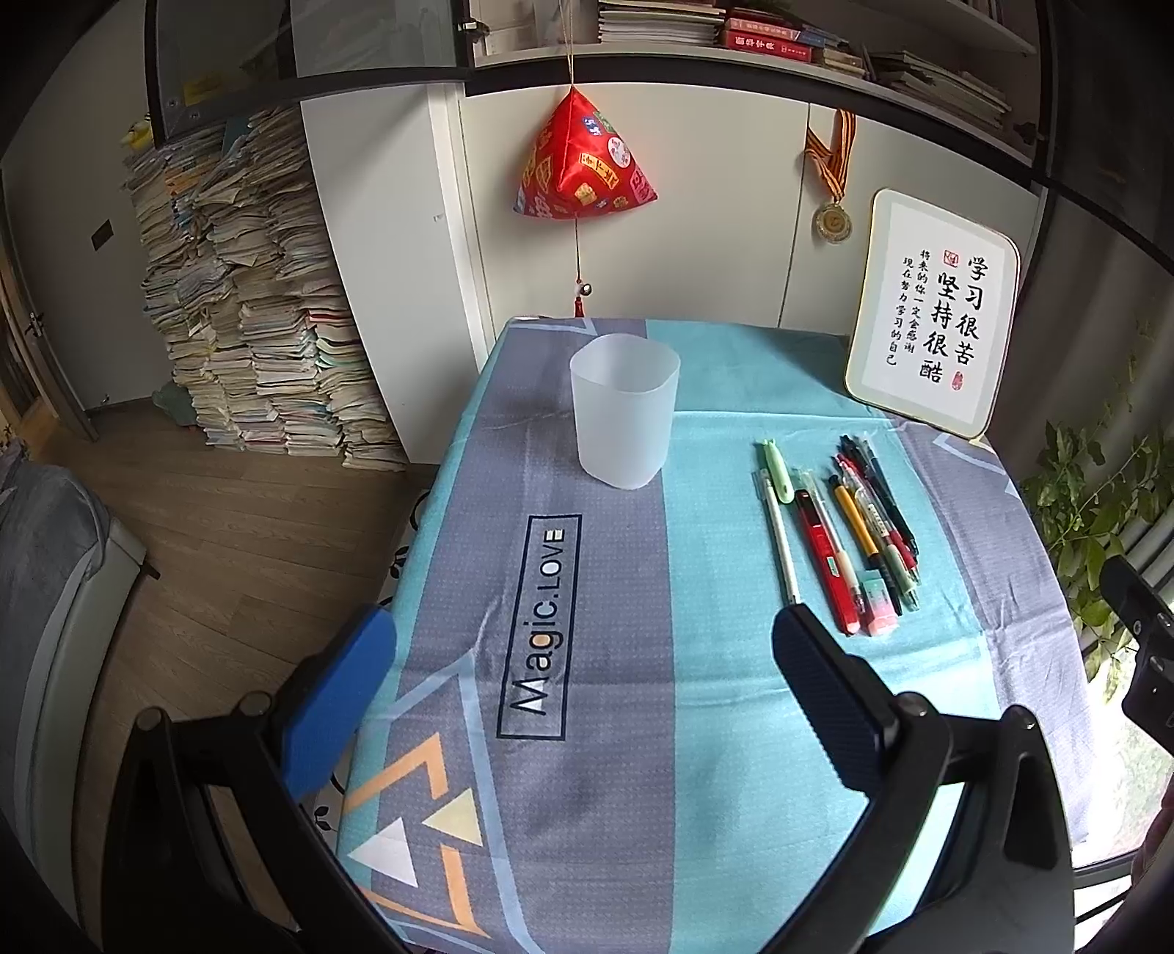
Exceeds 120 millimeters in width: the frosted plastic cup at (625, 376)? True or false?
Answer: false
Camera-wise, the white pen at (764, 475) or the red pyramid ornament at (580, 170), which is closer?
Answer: white pen
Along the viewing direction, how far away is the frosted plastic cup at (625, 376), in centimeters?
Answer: 33.6
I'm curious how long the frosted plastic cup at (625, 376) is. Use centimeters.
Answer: 11.5
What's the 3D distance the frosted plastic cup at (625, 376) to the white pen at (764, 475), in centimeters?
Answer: 13.9
